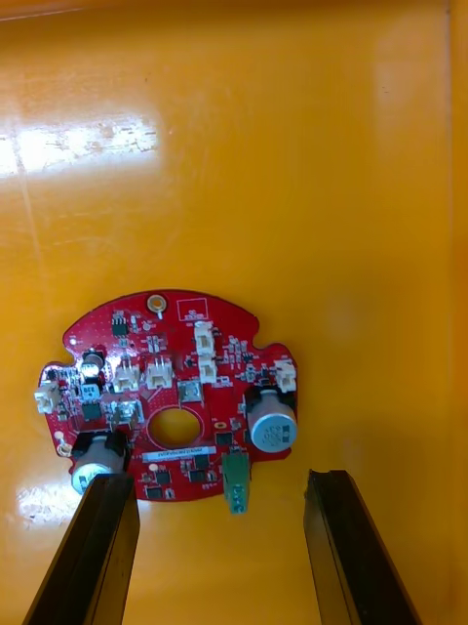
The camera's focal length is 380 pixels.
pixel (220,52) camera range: 12.2 cm
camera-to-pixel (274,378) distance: 13.7 cm
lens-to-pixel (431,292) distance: 14.3 cm
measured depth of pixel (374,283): 14.2 cm
